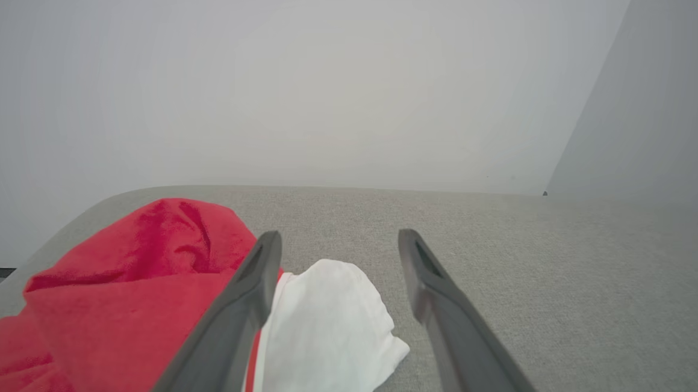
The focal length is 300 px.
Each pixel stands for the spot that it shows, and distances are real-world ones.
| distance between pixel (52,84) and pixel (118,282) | 60 cm |
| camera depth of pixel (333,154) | 63 cm |
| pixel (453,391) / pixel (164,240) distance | 19 cm |
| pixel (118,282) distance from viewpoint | 16 cm |
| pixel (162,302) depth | 16 cm |
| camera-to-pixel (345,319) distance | 21 cm |
